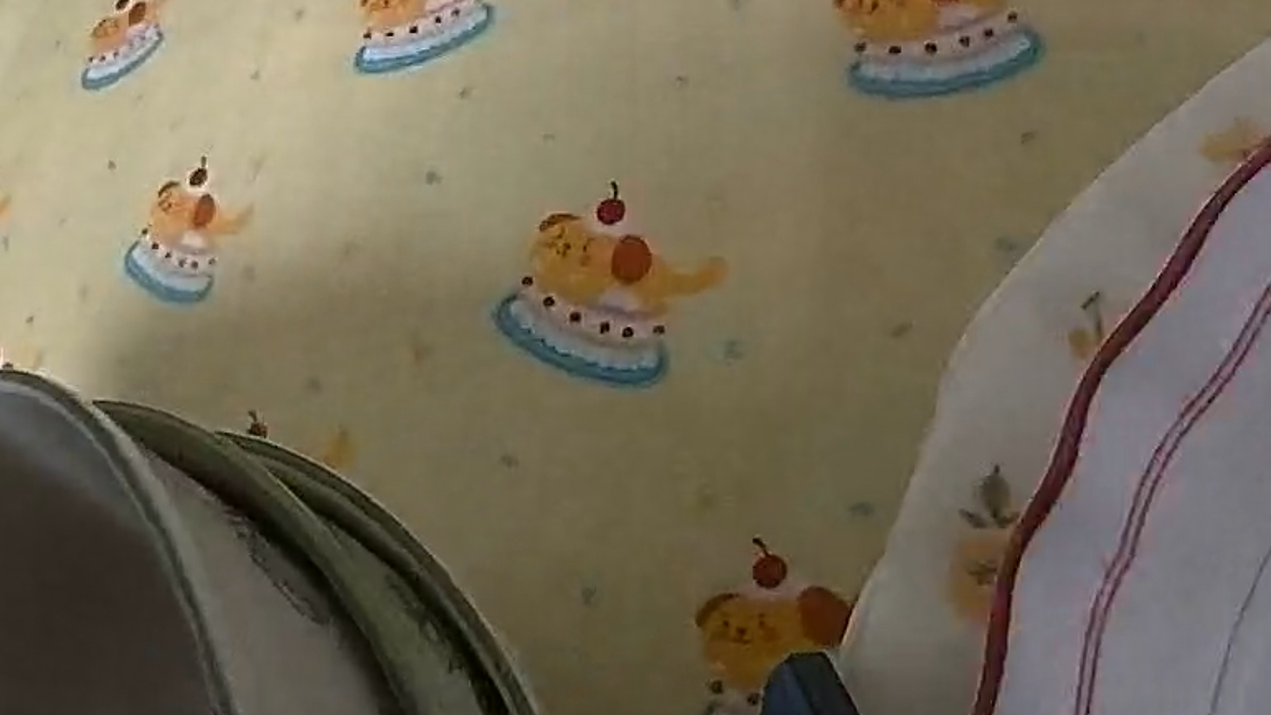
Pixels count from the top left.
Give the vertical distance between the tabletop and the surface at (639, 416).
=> roughly 0 millimetres
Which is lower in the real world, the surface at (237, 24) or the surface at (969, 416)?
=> the surface at (237, 24)
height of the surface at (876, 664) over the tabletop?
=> roughly 41 millimetres
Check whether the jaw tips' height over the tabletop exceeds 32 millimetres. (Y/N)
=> Y
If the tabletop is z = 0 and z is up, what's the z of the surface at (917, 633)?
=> roughly 42 millimetres
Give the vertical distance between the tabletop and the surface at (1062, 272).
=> roughly 40 millimetres
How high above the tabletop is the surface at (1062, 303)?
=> roughly 41 millimetres
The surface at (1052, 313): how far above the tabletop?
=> roughly 41 millimetres
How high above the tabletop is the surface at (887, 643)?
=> roughly 41 millimetres
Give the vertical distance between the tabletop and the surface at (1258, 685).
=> roughly 27 millimetres
